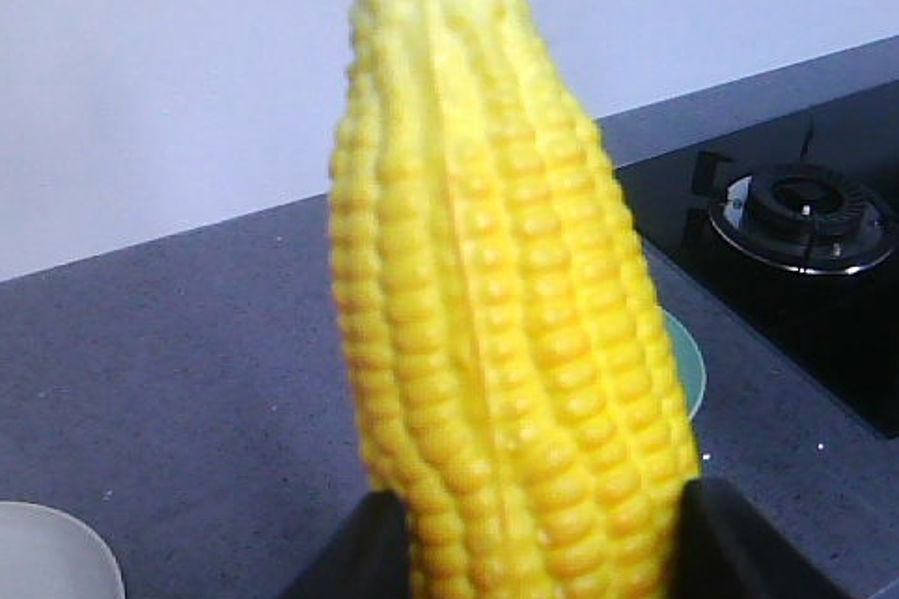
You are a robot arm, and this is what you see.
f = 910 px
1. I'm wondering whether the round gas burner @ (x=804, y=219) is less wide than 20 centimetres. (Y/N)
Y.
